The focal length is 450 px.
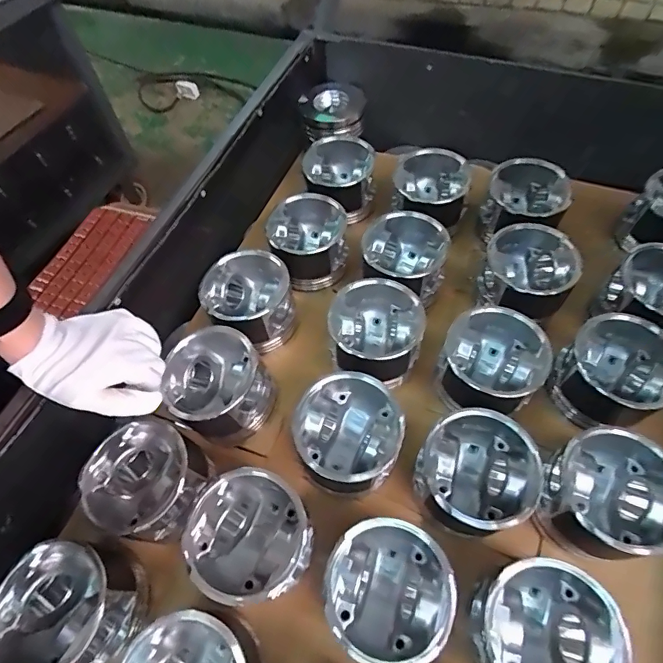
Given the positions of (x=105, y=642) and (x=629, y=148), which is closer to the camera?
(x=105, y=642)

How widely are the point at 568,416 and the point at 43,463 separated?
633 mm

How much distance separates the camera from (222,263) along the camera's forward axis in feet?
1.893

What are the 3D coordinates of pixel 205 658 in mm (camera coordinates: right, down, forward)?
(-116, 302, 417)

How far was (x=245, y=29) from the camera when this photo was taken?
2.317 meters

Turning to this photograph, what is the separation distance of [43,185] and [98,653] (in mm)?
1230

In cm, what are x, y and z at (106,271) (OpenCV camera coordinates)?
(-40.6, -10.8, 81.3)

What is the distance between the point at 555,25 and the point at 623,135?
4.313 ft

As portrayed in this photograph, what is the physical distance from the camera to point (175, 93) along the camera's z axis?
1.833m

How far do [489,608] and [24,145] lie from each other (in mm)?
1455

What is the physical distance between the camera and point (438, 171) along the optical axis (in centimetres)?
67.6

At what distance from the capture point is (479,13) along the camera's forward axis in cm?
191.6

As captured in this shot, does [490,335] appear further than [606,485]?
Yes

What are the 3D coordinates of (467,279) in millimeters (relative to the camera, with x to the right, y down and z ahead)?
(203, -78, 674)

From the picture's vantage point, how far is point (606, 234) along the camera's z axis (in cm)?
68.3

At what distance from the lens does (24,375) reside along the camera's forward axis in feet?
1.333

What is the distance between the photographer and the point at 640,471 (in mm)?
450

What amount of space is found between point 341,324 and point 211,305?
0.162 meters

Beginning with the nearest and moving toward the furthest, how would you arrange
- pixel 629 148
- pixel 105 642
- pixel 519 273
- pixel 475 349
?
pixel 105 642, pixel 475 349, pixel 519 273, pixel 629 148

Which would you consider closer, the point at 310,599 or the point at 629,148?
the point at 310,599

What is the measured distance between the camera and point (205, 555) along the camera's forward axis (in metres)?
0.425

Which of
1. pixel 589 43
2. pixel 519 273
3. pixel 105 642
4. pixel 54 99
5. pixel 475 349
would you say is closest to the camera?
pixel 105 642

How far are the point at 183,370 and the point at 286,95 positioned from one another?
1.672 feet
